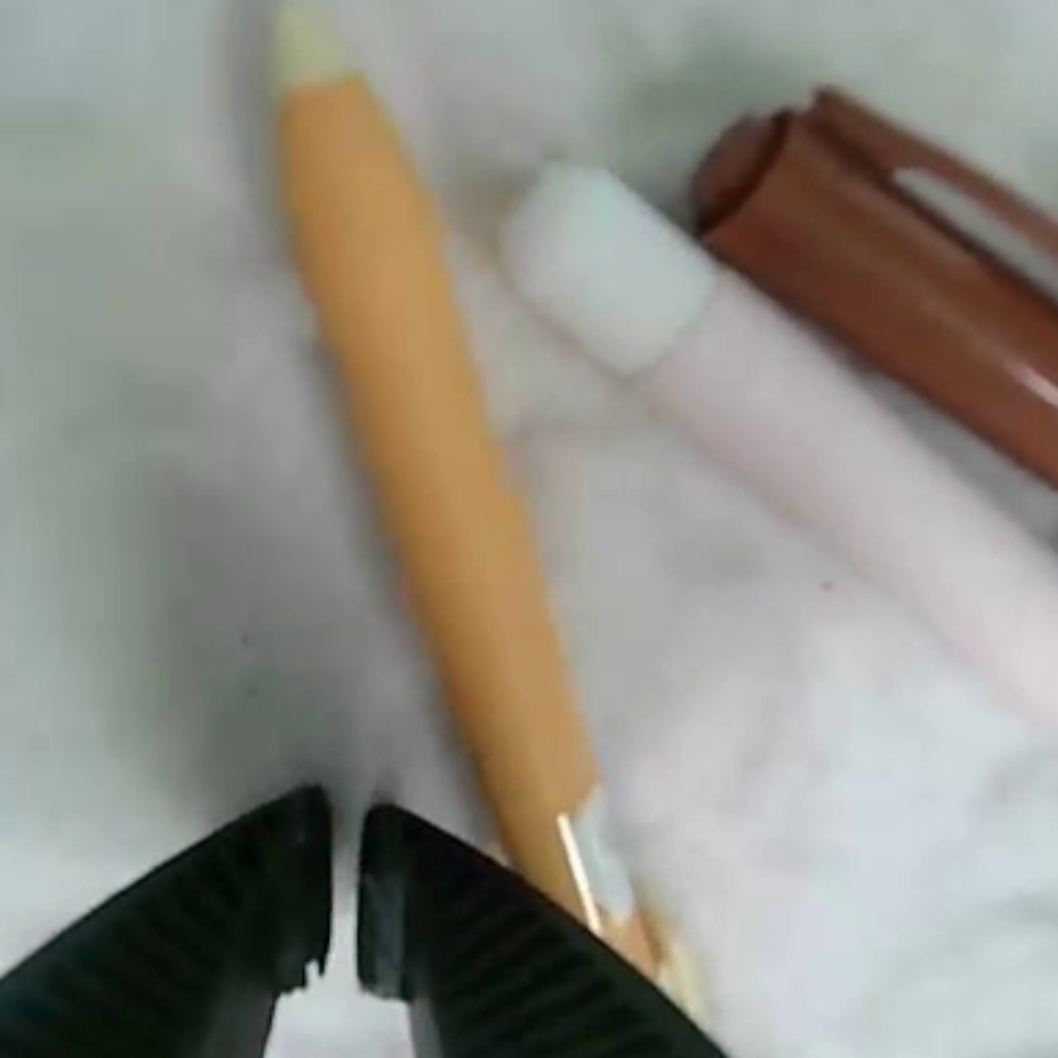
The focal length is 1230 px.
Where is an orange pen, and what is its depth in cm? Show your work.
Position in the image: (438, 545)
Opposite edges: (392, 542), (519, 499)
Apparent size = sqrt((519 - 392)**2 + (542 - 499)**2) = 134 px
True size ~ 1.3 cm
Depth = focal length * true size / apparent size = 1230 * 1.3 / 134 = 11.9 cm
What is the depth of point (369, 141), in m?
0.107
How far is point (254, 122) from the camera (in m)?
0.111
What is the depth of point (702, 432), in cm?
11.8
